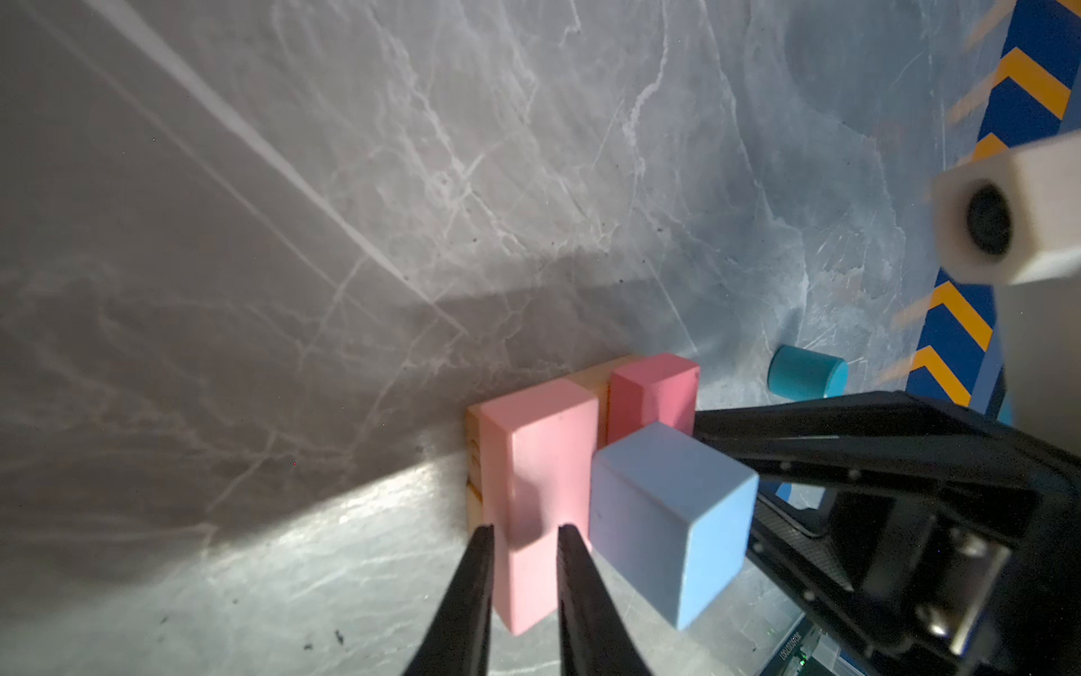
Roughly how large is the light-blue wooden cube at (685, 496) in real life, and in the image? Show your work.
Physical span ≈ 4.1 cm
Edge pixels: (614, 568), (726, 456)
Apparent span = √((726 − 614)² + (568 − 456)²) = 158 px
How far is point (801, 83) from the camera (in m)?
0.18
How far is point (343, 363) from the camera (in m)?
0.09
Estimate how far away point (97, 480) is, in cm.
7.1
